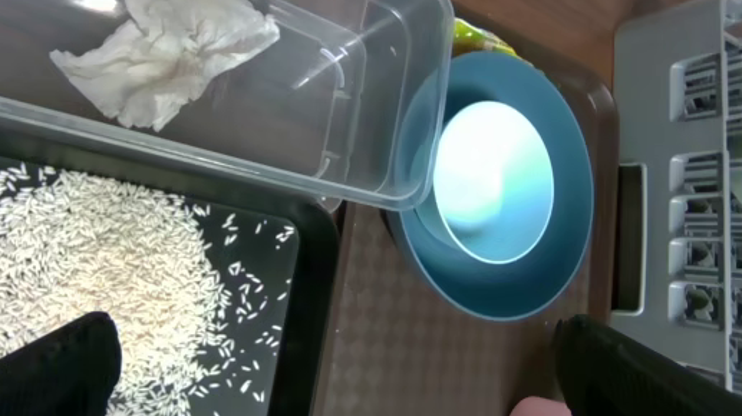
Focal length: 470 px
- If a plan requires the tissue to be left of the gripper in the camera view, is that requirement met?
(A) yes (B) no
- A
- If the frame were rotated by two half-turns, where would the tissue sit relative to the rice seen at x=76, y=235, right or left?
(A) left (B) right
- B
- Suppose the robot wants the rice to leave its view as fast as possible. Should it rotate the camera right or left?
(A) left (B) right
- B
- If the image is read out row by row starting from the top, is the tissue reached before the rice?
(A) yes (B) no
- A
